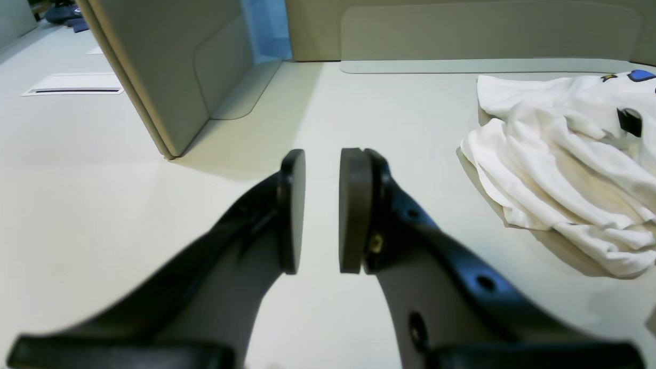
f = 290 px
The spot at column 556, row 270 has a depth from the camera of 0.247 m.
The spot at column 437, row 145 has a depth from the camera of 0.389 m.
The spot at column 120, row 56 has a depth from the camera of 0.308 m.
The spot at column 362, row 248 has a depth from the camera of 0.097 m.
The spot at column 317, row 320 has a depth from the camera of 0.233 m.
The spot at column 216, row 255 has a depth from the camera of 0.067 m.
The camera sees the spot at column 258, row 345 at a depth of 0.222 m.
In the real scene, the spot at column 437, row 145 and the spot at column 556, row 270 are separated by 0.198 m, point to point.
